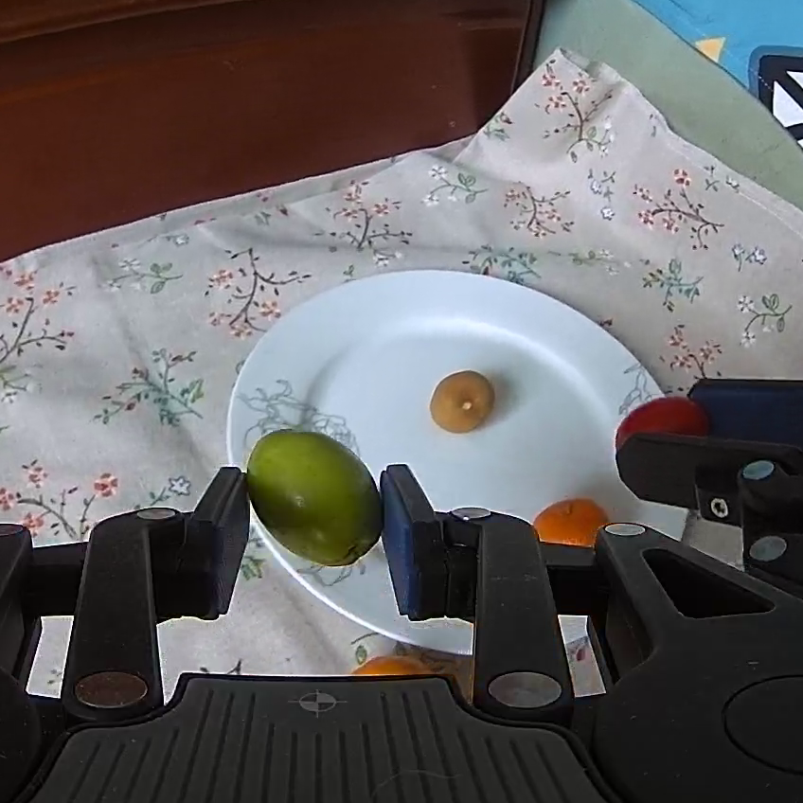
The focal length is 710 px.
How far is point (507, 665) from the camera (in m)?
0.07
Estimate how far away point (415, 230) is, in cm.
41.9
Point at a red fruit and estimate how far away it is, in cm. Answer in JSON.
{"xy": [664, 419], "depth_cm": 17.0}
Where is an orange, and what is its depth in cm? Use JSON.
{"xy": [569, 522], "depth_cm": 24.5}
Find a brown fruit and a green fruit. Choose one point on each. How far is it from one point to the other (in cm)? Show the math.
Brown fruit: at (461, 401), depth ≈ 29.3 cm
Green fruit: at (312, 496), depth ≈ 14.0 cm
Offset across the image ≈ 6.1 cm
Depth offset = 29.3 − 14.0 = 15.3 cm
Total distance = √(offset across the image² + depth offset²) = √(6.1² + 15.3²) = 16.5 cm
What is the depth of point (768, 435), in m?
0.16
